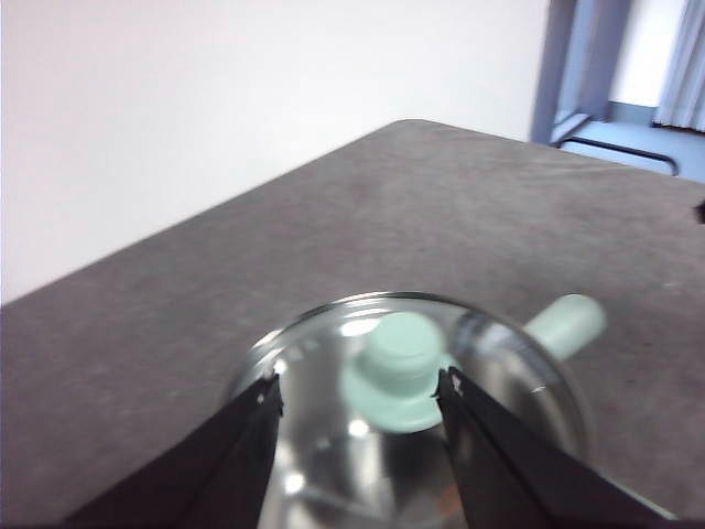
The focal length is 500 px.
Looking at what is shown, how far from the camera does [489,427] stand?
0.089 meters

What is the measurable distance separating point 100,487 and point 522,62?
130.2cm

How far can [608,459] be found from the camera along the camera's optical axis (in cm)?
35.8

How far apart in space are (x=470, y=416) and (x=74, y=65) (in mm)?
552

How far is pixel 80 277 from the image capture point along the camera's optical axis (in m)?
0.559

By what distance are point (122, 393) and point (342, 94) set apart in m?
0.574

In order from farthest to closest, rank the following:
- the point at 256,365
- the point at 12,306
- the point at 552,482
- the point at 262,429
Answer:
the point at 12,306
the point at 256,365
the point at 262,429
the point at 552,482

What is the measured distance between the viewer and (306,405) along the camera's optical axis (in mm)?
255

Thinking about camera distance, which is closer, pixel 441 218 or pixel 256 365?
pixel 256 365

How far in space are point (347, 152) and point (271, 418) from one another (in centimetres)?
75.5

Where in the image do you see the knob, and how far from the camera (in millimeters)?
[399,365], 192 millimeters

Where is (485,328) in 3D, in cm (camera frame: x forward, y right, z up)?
(27.0, 6.7, -3.4)

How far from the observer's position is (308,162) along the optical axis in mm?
806

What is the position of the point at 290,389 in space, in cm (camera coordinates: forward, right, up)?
(25.3, -3.6, -6.3)

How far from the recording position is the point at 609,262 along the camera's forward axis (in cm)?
55.0

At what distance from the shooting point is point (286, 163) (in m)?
0.772

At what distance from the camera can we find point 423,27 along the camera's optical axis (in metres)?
0.914

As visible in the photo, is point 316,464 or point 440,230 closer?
point 316,464
